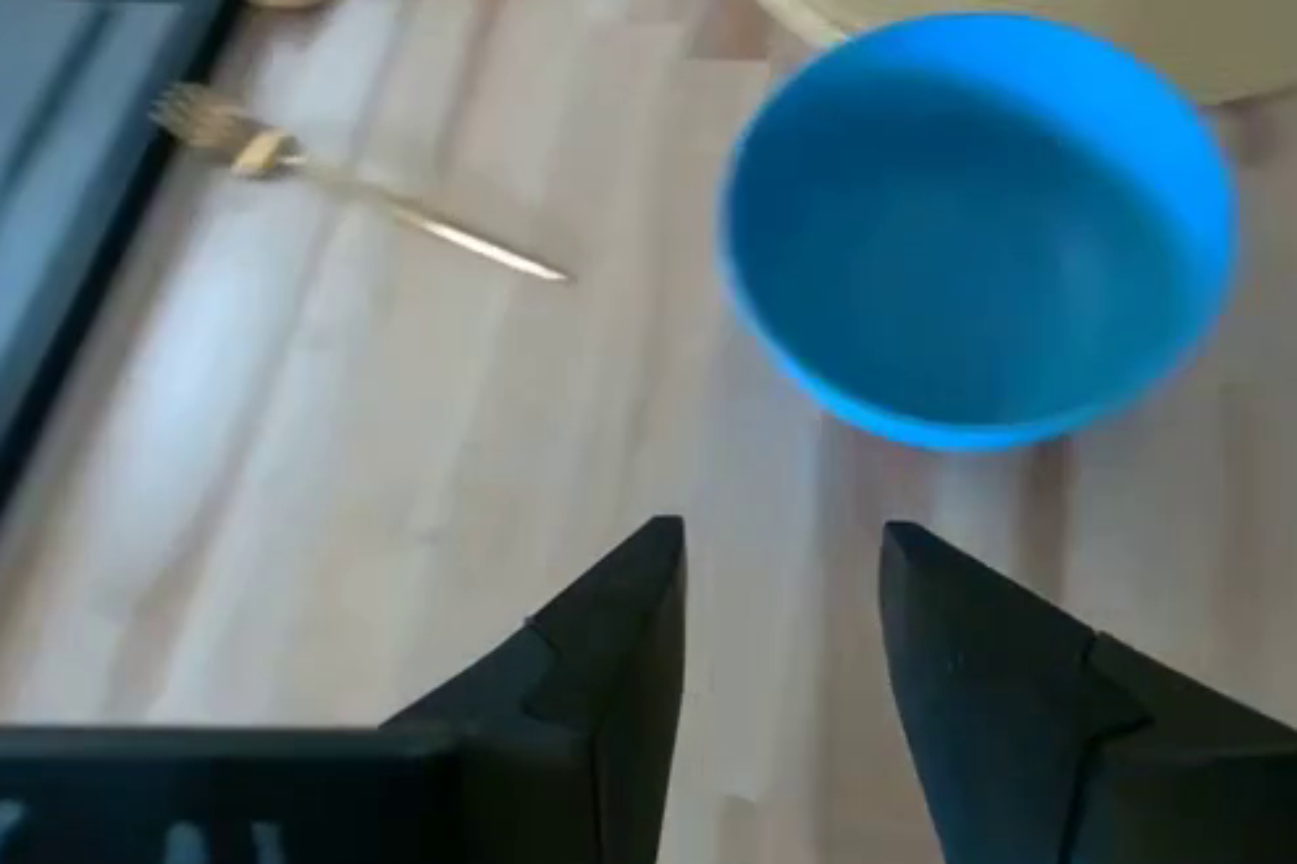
Question: The bowl — how wide is it in reality, in cm?
Answer: 15

Question: Compute the depth of the bowl in camera coordinates. Give it in cm.
Answer: 30

Question: How far is the thin gold utensil at pixel (203, 119) away from the bowl at pixel (980, 211), in cm?
Answer: 36

